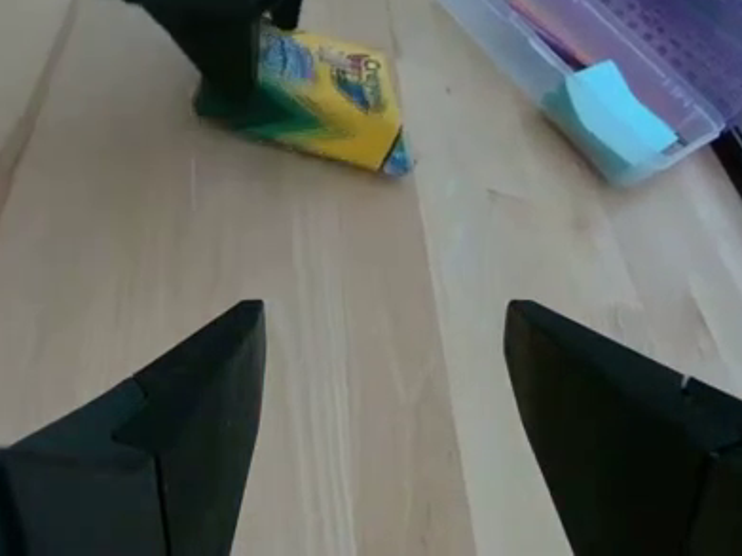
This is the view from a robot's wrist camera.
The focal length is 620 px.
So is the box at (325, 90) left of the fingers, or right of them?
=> The box at (325, 90)? left.
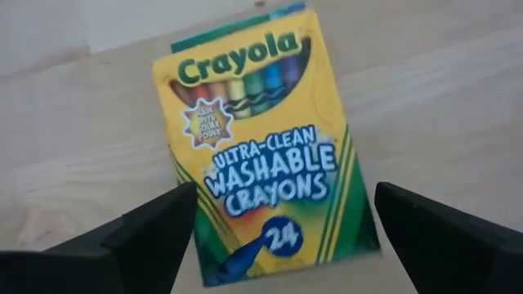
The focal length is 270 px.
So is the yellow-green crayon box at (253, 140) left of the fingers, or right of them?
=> The yellow-green crayon box at (253, 140)? left.
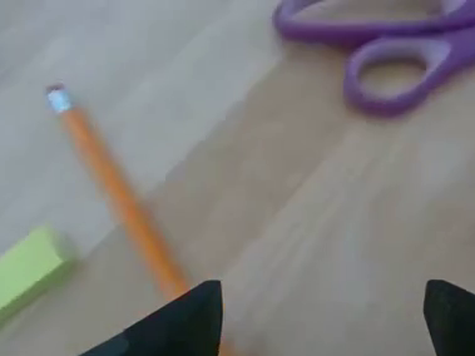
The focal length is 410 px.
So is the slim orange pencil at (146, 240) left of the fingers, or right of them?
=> The slim orange pencil at (146, 240)? left.
